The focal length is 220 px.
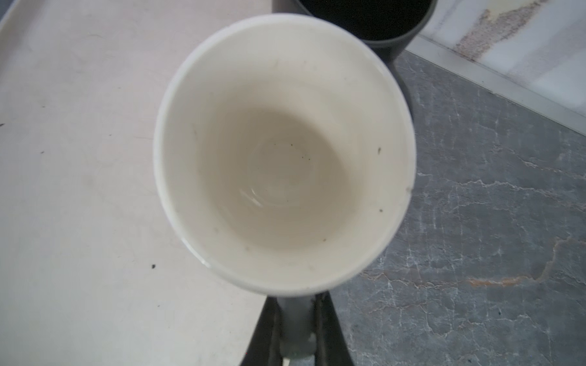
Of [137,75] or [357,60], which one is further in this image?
[137,75]

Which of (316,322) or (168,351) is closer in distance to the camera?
(316,322)

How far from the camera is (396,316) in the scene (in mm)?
185

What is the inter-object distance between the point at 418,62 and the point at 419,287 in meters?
0.20

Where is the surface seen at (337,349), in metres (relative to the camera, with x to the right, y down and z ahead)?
(0.013, 0.046, 0.067)

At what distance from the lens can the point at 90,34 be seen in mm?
173

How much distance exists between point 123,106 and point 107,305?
13.6 cm

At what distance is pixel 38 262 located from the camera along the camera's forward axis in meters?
0.16

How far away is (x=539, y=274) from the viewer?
0.670 ft

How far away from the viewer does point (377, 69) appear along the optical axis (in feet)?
0.23

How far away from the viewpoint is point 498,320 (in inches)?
7.69

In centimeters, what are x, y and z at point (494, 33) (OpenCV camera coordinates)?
(20.3, -14.1, 21.3)

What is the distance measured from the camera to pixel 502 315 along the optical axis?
196 mm

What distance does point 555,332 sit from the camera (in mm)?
201

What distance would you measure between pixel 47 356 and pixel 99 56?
0.20 meters

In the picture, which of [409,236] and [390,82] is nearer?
[390,82]

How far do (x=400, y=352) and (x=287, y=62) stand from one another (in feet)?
0.72
